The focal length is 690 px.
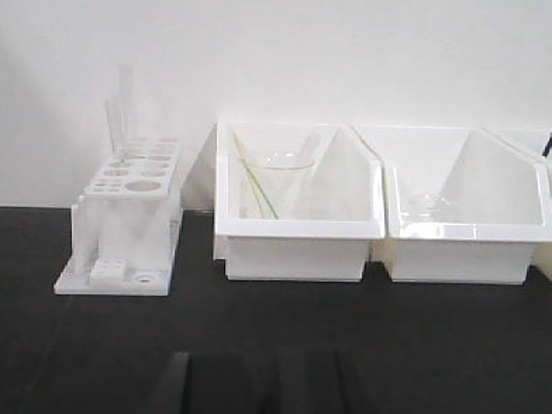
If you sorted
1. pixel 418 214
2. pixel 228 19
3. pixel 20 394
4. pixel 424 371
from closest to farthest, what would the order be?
pixel 20 394 < pixel 424 371 < pixel 228 19 < pixel 418 214

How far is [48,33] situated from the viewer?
2.490 ft

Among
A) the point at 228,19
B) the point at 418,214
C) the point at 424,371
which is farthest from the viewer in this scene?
the point at 418,214

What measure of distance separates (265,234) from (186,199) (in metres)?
0.248

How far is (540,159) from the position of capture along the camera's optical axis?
673 millimetres

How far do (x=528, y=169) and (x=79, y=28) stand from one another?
1.603ft

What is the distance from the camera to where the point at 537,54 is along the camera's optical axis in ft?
2.659

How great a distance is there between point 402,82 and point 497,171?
0.154 m

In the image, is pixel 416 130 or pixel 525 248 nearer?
pixel 525 248

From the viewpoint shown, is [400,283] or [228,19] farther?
[228,19]

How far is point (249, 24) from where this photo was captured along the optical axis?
77.3 cm

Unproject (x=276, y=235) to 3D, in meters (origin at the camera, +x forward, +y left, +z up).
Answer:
(0.608, -0.001, -0.025)

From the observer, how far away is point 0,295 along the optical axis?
587 mm

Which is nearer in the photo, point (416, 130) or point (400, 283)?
point (400, 283)

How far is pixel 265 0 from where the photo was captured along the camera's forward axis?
0.766 metres

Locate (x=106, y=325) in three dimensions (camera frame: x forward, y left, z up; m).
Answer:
(0.544, 0.134, -0.094)

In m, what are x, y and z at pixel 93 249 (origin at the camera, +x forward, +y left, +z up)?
(0.620, 0.164, -0.039)

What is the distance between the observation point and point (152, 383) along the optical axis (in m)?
0.470

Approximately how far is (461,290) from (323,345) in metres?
0.177

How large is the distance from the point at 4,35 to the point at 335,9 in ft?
1.184

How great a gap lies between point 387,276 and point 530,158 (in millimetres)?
179

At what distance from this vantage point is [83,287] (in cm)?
59.5

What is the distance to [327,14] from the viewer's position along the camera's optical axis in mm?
776
